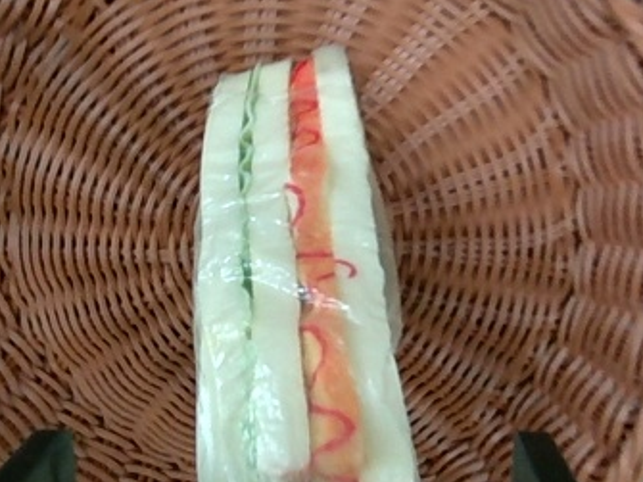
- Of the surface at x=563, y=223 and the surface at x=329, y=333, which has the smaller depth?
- The surface at x=329, y=333
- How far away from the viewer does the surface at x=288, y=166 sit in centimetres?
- 21.6 centimeters
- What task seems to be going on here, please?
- Picking up or placing a wrapped sandwich
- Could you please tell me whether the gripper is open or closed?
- The gripper is open, with its dark fingertips far apart.
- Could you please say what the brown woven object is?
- A wicker basket
